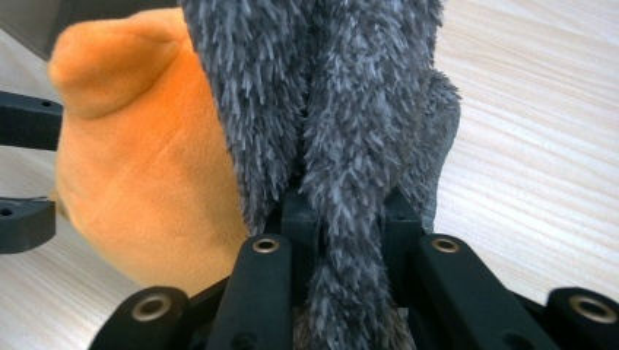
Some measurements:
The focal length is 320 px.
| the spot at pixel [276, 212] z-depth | 86 mm |
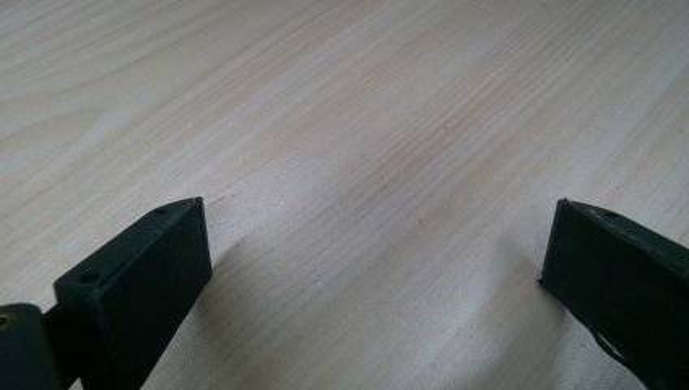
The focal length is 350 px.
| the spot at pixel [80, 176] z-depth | 114 mm |
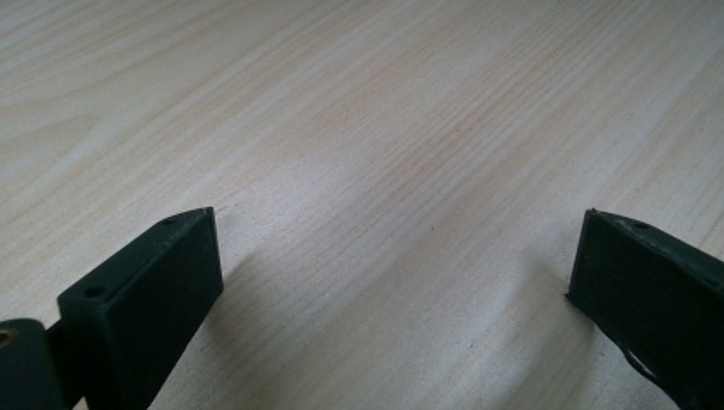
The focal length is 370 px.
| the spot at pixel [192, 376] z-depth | 92 mm |
